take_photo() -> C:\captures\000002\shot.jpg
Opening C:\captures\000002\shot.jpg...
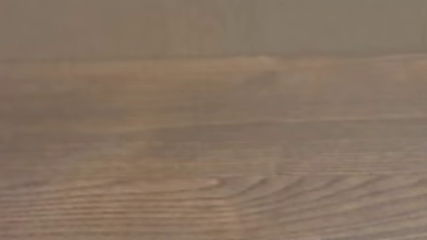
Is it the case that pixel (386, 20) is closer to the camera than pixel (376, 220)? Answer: No.
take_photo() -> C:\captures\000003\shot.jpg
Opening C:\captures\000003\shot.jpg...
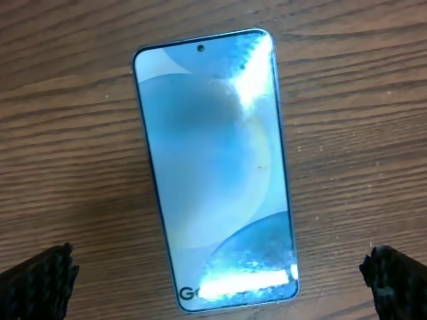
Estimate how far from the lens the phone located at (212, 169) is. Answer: 164 millimetres.
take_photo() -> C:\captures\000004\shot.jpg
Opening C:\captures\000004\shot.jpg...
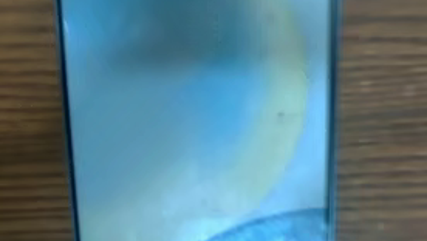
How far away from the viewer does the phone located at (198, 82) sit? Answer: 138 millimetres.
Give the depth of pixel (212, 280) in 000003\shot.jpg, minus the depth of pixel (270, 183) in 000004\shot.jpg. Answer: 28 millimetres.
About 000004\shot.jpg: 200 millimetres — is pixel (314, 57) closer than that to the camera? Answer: Yes.
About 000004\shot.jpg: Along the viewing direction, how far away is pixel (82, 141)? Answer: 144 millimetres.
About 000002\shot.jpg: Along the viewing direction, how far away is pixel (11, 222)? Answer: 404 millimetres.
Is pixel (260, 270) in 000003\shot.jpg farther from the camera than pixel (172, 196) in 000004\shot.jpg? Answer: Yes.
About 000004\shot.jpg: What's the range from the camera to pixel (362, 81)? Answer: 145 millimetres.
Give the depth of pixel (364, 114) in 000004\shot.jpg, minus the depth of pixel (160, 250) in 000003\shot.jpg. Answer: -30 millimetres.
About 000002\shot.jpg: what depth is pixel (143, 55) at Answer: 657 millimetres.
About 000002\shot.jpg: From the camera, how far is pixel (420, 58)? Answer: 561 millimetres.
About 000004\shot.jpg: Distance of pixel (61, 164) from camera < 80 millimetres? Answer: No.
